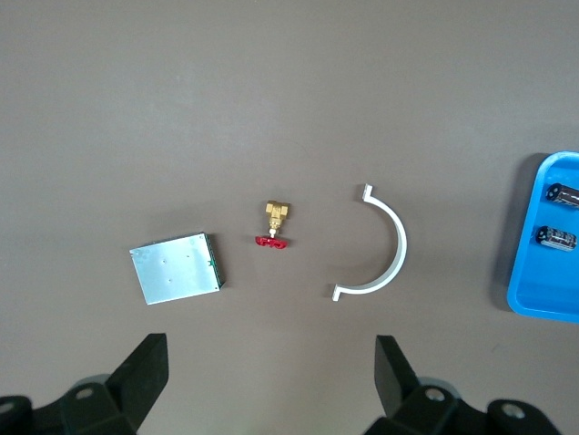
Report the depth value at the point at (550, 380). 0.608 m or so.
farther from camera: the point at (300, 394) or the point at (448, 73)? The point at (300, 394) is more distant.
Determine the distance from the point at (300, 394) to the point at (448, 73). I get 0.597 m.
